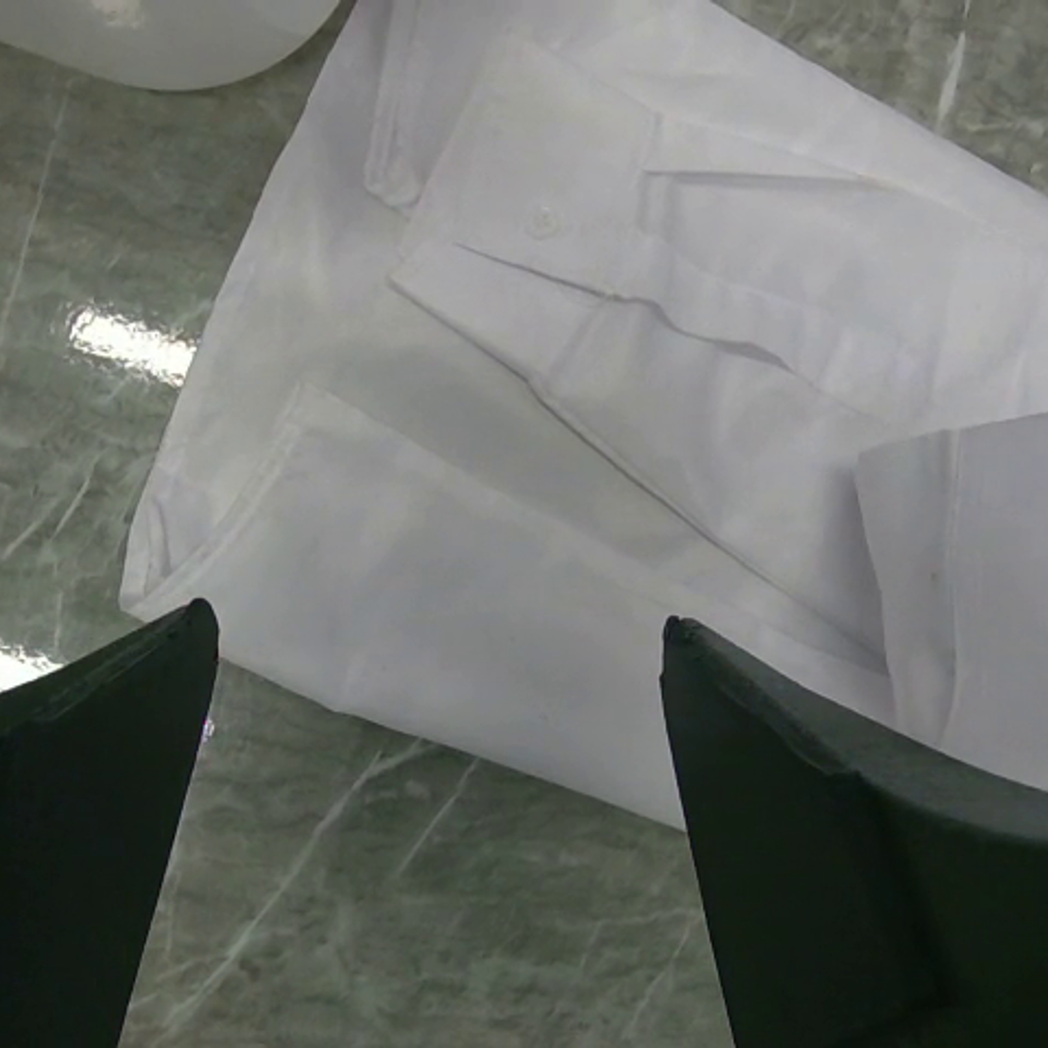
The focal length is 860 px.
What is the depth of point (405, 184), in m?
0.28
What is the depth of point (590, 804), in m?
0.30
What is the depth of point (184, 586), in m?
0.25
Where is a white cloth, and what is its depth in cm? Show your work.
Location: (688, 274)
Opposite edges: (489, 758), (822, 73)
Size in pixels = √((822 - 489)² + (758 - 73)²) = 762 px
Physical size ≈ 26.6 cm
Depth = focal length × physical size / size in pixels = 860 × 26.6 / 762 = 30.0 cm
